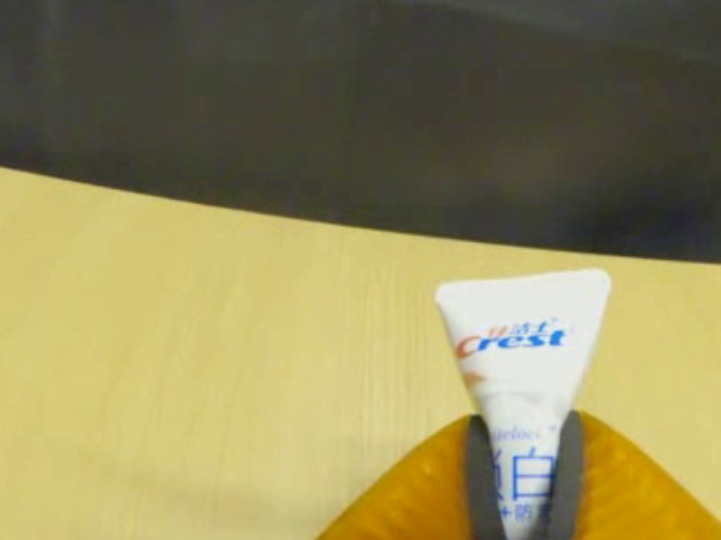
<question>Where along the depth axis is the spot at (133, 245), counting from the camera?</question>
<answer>17.5 inches.</answer>
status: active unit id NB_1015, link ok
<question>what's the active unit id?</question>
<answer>it's NB_1015</answer>
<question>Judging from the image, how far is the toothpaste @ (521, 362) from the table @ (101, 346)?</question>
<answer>12.6 inches.</answer>
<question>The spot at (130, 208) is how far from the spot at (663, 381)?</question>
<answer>18.5 inches.</answer>
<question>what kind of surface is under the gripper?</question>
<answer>it's a light wood-look surface, with something dark along its far edge.</answer>
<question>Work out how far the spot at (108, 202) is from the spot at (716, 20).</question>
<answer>23.6 inches.</answer>
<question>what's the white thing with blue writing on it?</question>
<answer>it's a tube of crest toothpaste.</answer>
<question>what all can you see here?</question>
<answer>a toothpaste tube, orange and grey gripper fingers, a light wood-look surface and a dark area behind it</answer>
